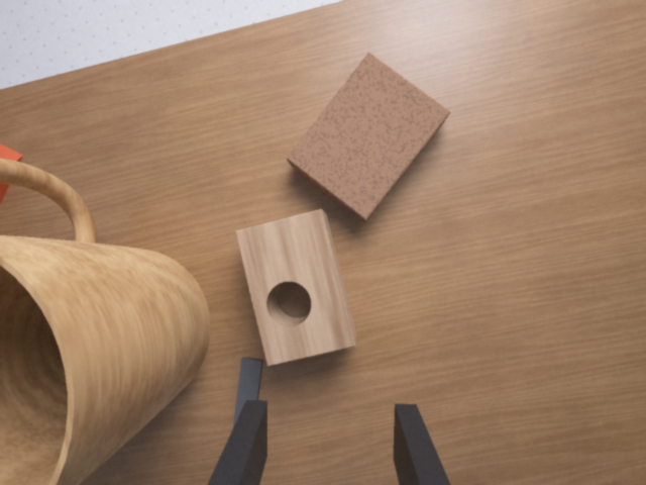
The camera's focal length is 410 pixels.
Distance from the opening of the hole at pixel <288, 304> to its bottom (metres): 0.026 m
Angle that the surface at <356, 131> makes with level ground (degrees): 0°
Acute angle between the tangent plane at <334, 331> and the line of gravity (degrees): 90°
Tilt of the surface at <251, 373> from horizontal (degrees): 0°
